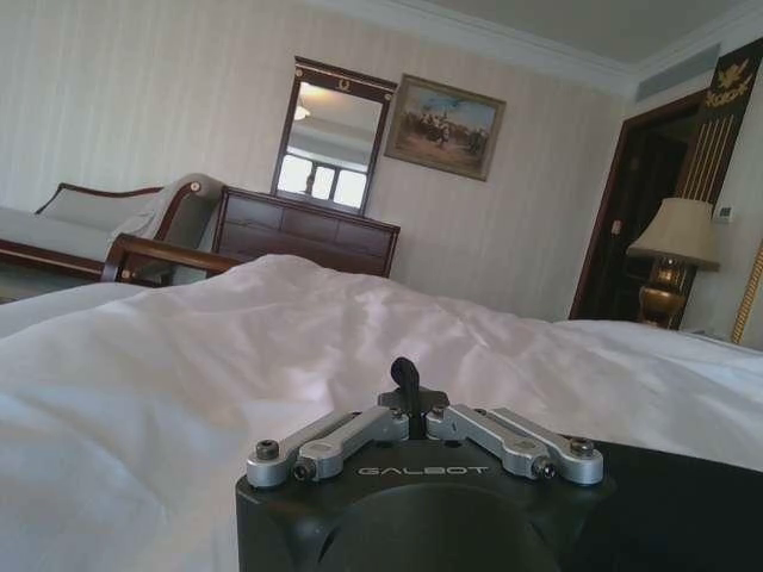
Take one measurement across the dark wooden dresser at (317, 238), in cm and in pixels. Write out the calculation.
True size ≈ 112.9 cm
Edges: (219, 220), (392, 253)
Size in pixels = √((392 − 219)² + (253 − 220)²) = 176 px
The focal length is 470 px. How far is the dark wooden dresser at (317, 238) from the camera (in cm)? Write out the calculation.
Distance from the camera = focal length × true size / size in pixels = 470 × 112.9 / 176 = 301.5 cm
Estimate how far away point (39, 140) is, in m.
3.253
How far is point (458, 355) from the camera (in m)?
0.645
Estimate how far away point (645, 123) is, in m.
3.385
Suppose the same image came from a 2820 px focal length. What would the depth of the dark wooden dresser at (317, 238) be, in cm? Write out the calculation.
Distance from the camera = focal length × true size / size in pixels = 2820 × 112.9 / 176 = 1809.0 cm
